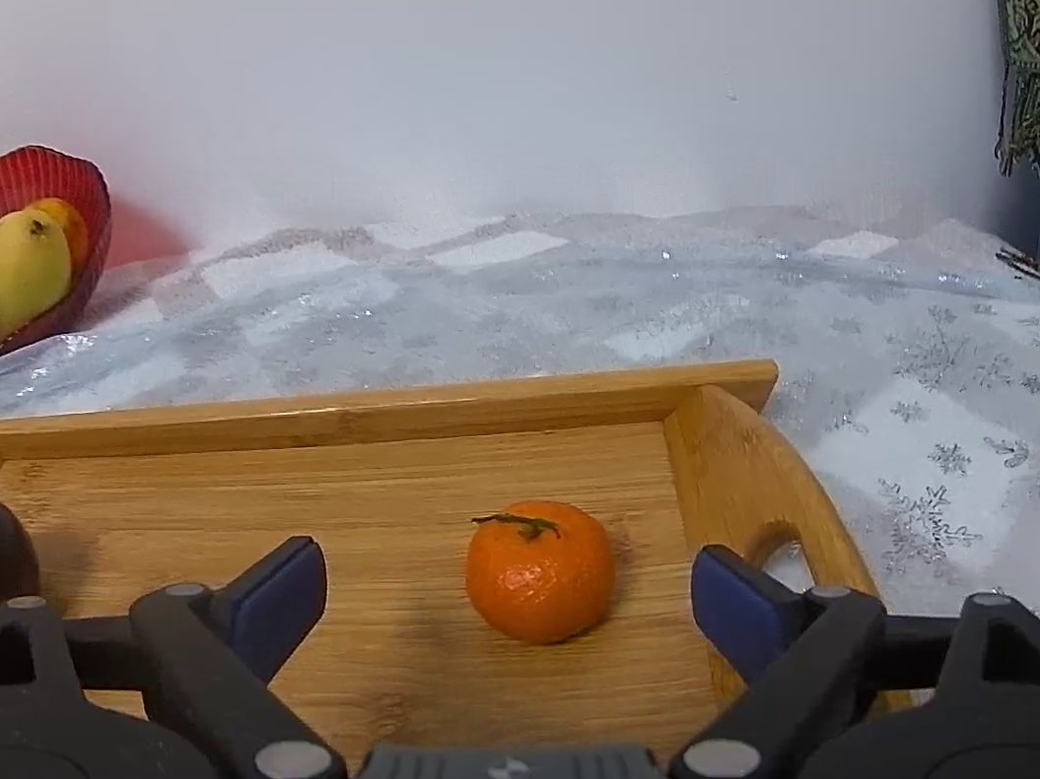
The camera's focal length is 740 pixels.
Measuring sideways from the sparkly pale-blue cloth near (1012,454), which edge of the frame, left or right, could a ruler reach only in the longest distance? Left
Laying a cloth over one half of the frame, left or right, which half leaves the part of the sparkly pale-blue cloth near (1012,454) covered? Right
